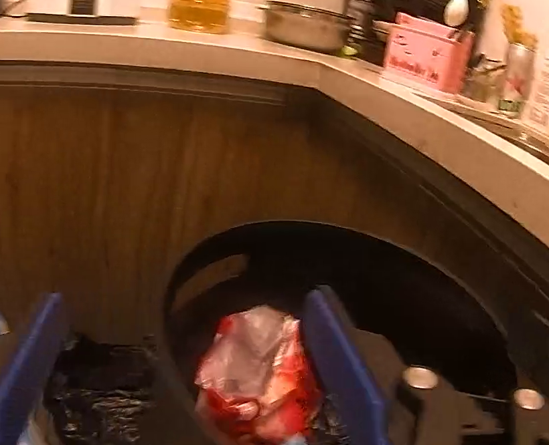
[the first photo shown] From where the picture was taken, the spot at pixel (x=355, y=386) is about 0.09 m away.
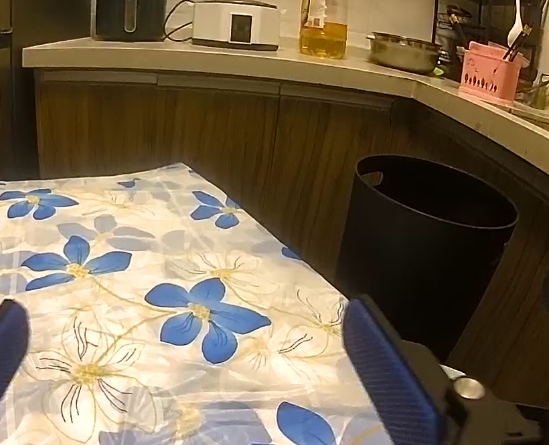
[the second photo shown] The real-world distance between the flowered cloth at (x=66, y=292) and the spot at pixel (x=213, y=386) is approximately 0.14 m.
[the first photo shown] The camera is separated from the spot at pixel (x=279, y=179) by 0.80 m.
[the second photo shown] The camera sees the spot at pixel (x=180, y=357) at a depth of 0.28 m.
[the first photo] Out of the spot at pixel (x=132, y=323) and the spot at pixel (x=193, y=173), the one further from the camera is the spot at pixel (x=132, y=323).
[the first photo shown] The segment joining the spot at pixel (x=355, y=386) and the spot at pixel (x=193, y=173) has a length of 0.68 m.
